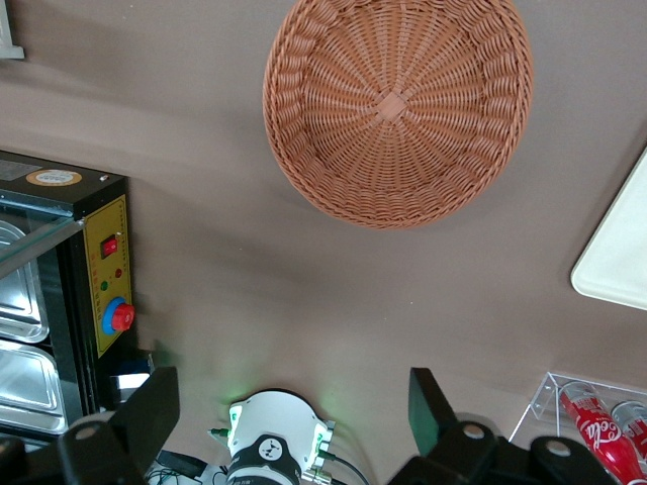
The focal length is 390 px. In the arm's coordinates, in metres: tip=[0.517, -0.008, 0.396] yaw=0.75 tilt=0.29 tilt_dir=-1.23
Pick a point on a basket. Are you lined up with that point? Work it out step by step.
Basket: pixel (397, 106)
Going straight down, the gripper lands at: (349, 166)
Offset right in the picture ~ 0.058 m
Offset up in the picture ~ 0.074 m
Picture right, in the arm's axes = (cos(yaw), sin(yaw)) = (cos(0.75), sin(0.75)) = (0.732, 0.682)
Picture up, in the arm's axes = (-sin(yaw), cos(yaw)) = (-0.682, 0.732)
Move = offset right * picture right + offset up * picture up = 0.058 * (0.732, 0.682) + 0.074 * (-0.682, 0.732) = (-0.008, 0.094) m
Target = tip + move = (0.517, -0.008) + (-0.008, 0.094) = (0.509, 0.086) m
Length of the move = sqrt((-0.008)**2 + 0.094**2) = 0.094 m
Lined up (within 0.02 m)? 0.094 >= 0.02, so no
